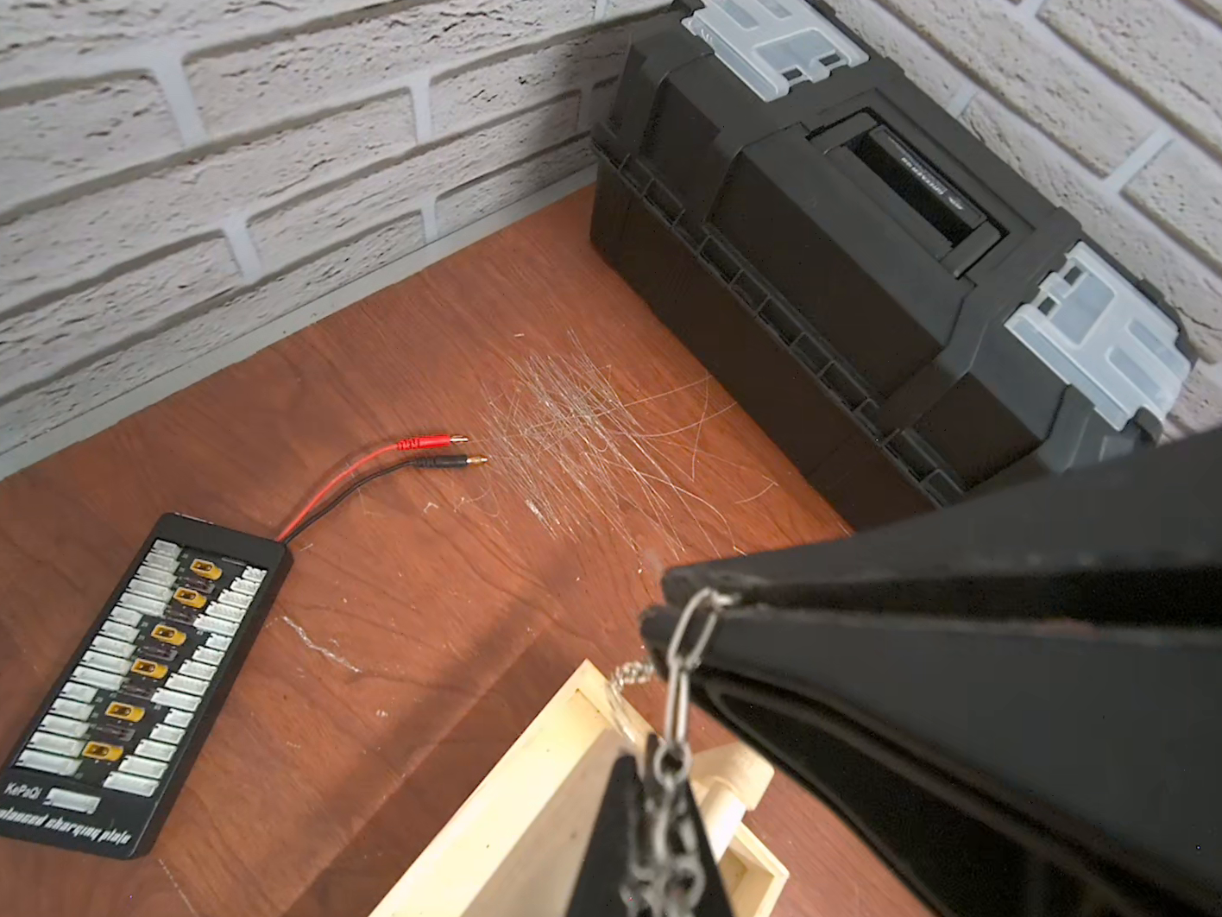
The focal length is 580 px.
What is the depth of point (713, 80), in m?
0.372
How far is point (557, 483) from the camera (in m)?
0.411
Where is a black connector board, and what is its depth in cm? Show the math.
Position in the image: (97, 767)
Edges: (73, 653), (206, 734)
Size in pixels = sqrt((206 - 73)^2 + (734 - 653)^2) = 156 px
Physical size ≈ 7.6 cm
Distance = focal length * physical size / size in pixels = 580 * 7.6 / 156 = 28.3 cm
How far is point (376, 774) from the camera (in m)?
0.309
